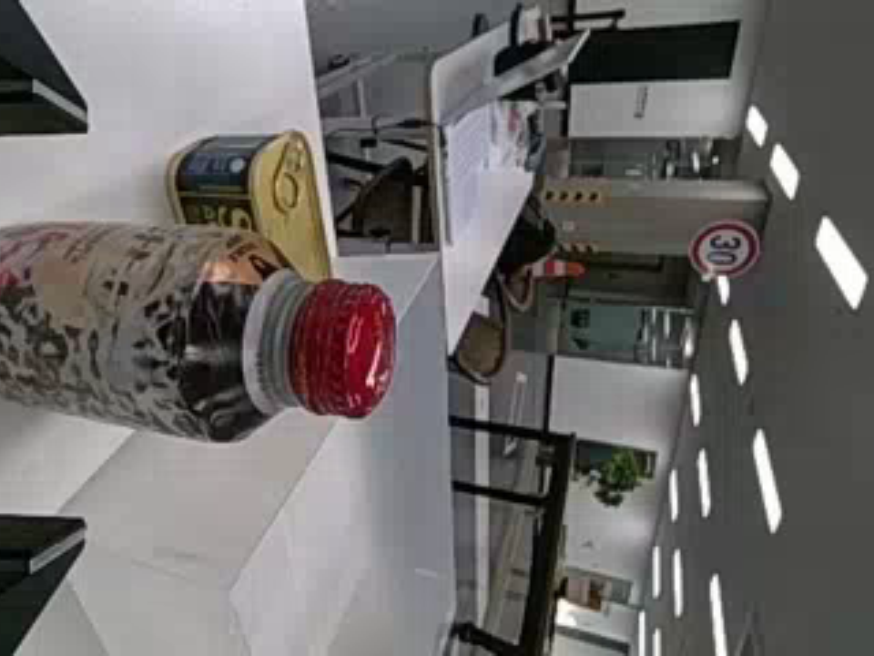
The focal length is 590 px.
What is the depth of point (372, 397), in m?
0.165
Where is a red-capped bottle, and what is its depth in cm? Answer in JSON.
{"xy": [148, 329], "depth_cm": 15.4}
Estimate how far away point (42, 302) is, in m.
0.167
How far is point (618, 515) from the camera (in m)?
9.769
